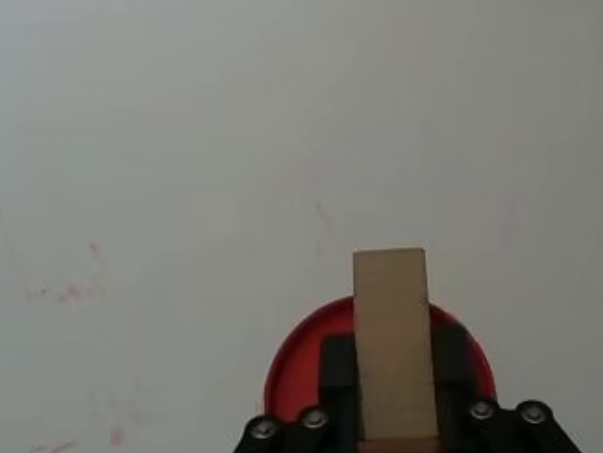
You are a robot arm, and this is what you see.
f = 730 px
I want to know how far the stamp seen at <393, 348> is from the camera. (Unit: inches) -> The stamp seen at <393, 348> sits about 6.5 in away.
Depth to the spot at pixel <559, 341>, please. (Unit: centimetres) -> It's roughly 23.0 cm from the lens.
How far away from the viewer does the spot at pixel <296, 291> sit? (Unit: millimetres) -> Its depth is about 247 mm.
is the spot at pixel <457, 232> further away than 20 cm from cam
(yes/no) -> Yes.
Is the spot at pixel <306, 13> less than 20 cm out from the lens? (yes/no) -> No.
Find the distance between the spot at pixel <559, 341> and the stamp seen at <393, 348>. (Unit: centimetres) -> approx 9.0 cm
